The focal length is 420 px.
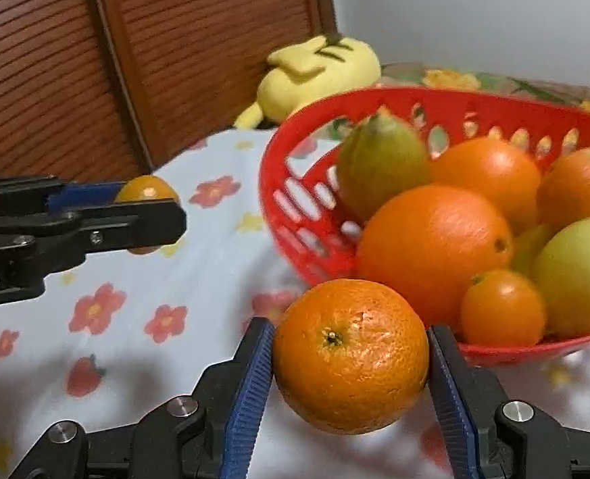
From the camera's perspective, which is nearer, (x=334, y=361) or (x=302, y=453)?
(x=334, y=361)

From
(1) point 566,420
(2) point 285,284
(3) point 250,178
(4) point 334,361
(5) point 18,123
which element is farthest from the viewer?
(5) point 18,123

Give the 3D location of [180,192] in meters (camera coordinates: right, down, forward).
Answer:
(-0.119, -0.048, 0.420)

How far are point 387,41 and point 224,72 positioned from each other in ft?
4.712

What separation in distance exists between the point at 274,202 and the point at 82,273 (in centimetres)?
23.6

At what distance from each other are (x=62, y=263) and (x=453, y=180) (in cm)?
20.7

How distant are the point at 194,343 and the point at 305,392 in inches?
7.22

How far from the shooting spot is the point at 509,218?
0.700 ft

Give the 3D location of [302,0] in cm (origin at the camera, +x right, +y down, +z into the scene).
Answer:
(0.4, -72.1, 111.4)

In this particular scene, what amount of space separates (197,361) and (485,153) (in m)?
0.217

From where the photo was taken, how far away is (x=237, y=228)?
0.349m

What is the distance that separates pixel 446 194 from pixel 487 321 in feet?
0.214

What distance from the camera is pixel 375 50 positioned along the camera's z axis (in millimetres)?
2119

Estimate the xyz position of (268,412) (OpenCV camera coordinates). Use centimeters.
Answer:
(-1.6, 9.4, 21.3)

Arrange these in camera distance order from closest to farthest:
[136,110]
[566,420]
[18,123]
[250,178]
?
[566,420] → [250,178] → [18,123] → [136,110]

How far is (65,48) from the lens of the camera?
26.11 inches

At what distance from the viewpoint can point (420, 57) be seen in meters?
1.998

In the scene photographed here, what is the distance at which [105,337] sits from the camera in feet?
0.914

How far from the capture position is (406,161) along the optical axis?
0.709 feet

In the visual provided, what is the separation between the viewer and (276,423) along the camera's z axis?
8.15 inches

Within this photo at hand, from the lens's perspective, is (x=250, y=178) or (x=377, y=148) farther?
(x=250, y=178)

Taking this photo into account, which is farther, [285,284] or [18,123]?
[18,123]

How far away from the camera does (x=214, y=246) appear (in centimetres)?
33.8
